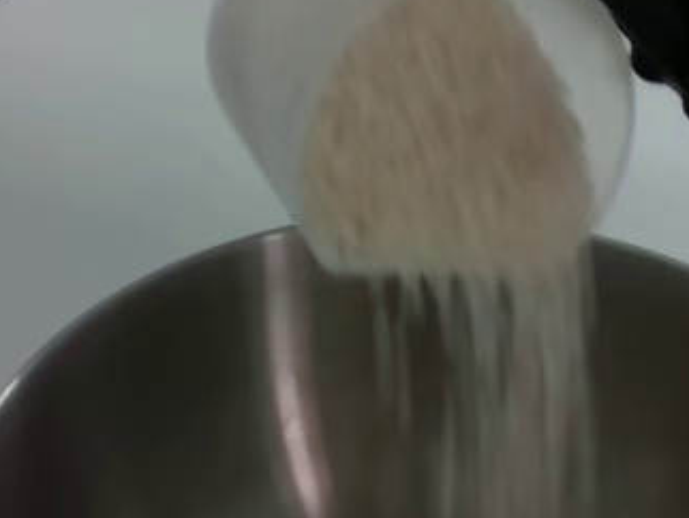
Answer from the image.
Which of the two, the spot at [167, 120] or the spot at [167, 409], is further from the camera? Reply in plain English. Looks like the spot at [167, 120].
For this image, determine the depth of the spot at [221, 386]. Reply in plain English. 342 millimetres, roughly.
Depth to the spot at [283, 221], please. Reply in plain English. 492 millimetres or so.
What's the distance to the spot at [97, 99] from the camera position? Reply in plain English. 555 millimetres.
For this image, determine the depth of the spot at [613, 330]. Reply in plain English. Maybe 350 millimetres.
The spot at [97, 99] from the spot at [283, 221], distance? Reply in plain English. About 117 millimetres, straight-line.
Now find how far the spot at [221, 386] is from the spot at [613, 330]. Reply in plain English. approx 104 millimetres
